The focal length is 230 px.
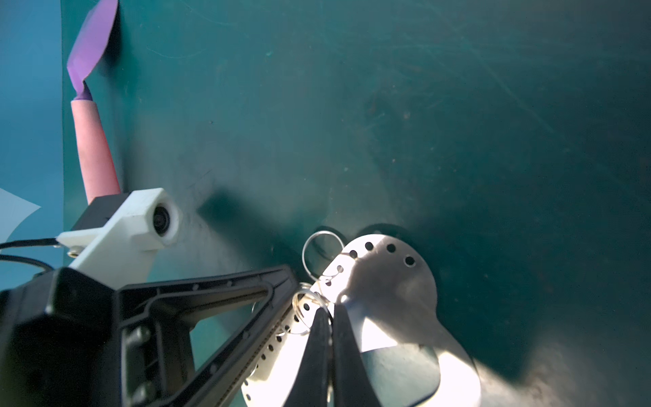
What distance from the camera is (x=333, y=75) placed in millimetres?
111

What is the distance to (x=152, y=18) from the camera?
0.192 m

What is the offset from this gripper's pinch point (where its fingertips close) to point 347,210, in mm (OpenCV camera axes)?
(11, -39, 18)

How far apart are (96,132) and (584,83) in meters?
0.334

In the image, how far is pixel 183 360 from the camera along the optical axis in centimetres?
9.7

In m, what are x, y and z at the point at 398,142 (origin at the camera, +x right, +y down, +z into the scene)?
(0.030, -0.017, 0.098)

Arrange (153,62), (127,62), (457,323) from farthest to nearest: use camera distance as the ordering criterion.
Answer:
(127,62) > (153,62) > (457,323)

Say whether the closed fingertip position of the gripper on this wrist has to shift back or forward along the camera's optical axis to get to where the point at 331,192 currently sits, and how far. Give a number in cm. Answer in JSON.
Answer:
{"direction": "forward", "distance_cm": 2.1}

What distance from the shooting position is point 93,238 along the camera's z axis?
12.2cm

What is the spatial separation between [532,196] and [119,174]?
33.3cm

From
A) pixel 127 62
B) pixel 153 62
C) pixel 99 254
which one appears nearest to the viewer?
pixel 99 254

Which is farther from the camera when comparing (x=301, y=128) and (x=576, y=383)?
(x=301, y=128)

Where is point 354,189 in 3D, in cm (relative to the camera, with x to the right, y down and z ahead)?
(1.3, 0.1, 10.9)

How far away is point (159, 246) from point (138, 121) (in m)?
0.144

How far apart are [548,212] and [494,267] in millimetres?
25

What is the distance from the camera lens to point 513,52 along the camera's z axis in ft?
0.255

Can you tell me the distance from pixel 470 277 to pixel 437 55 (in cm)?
8.1

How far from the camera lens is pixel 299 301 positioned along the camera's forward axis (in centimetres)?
12.4

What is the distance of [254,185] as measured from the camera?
0.467 ft

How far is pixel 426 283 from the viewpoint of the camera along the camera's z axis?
0.095 m

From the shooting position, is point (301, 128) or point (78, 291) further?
point (301, 128)

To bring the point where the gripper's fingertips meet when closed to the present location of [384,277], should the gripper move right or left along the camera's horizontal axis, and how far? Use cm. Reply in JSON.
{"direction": "right", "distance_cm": 2.6}

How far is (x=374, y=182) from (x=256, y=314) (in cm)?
7.4

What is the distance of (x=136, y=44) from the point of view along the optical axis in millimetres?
208

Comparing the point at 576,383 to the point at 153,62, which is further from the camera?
the point at 153,62

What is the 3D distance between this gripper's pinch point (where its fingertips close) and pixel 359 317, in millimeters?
23

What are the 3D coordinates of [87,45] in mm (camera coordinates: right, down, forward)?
(-234, -127, 221)
